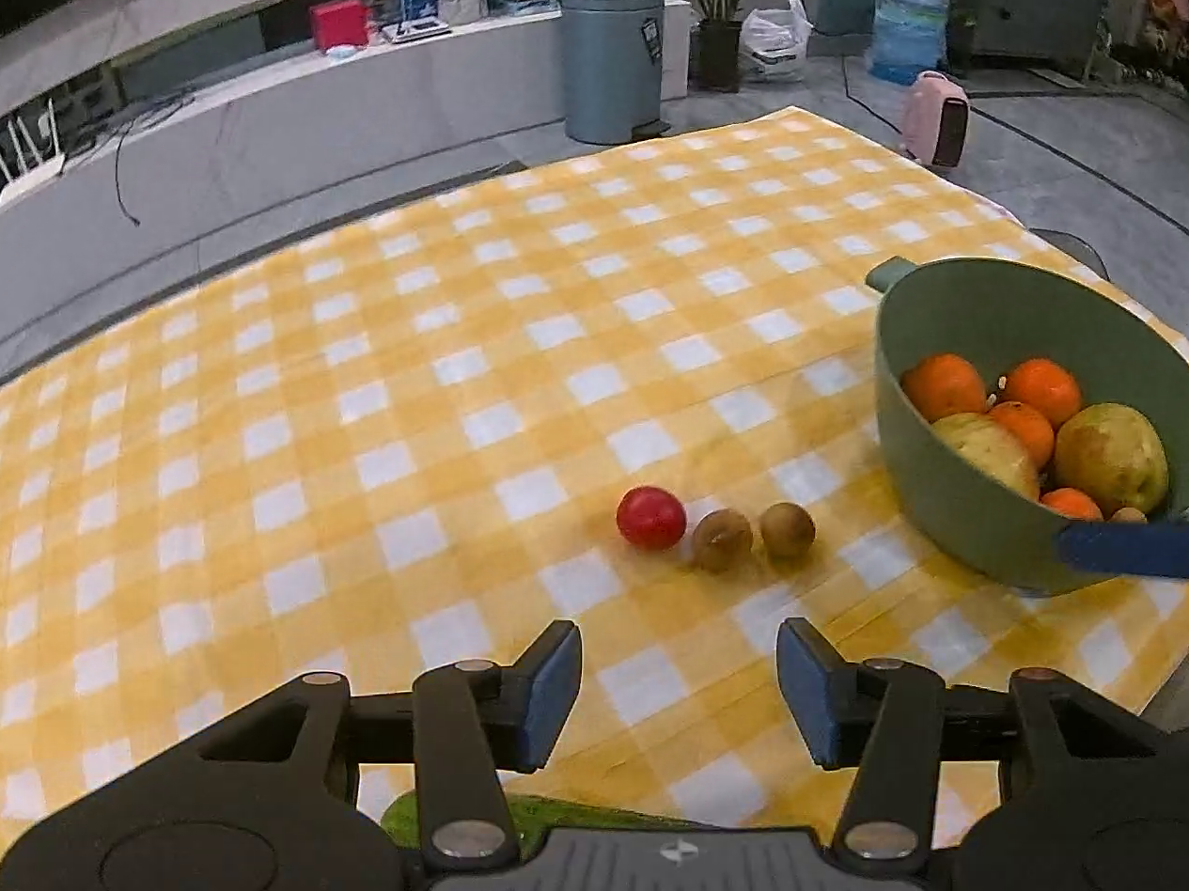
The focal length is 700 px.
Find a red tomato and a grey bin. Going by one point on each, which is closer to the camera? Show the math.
Red tomato: at (650, 517), depth: about 31.1 cm
Grey bin: at (612, 62), depth: about 146.3 cm
Compare the depths: 31.1 < 146.3
Answer: red tomato
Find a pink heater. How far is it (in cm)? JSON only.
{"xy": [935, 119], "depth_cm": 150.2}
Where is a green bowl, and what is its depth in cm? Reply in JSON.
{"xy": [926, 480], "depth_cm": 28.7}
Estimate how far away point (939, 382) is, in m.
0.350
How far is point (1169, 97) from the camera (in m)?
3.065
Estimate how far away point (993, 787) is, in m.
0.246
